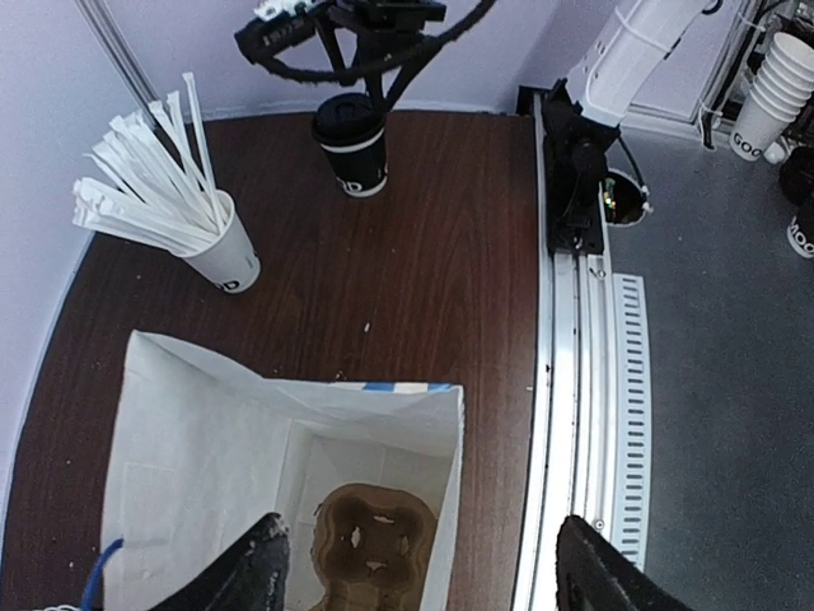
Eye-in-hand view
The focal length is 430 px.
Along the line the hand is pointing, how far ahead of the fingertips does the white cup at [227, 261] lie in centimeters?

In the gripper's forward direction, the gap from the tips to the white cup at [227, 261] measures 35.4 centimeters.

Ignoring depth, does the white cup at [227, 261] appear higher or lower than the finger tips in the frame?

In the frame, the white cup at [227, 261] appears higher than the finger tips.

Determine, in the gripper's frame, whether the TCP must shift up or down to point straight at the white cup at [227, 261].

For pointing at the white cup at [227, 261], the required vertical shift in the gripper's frame is down.

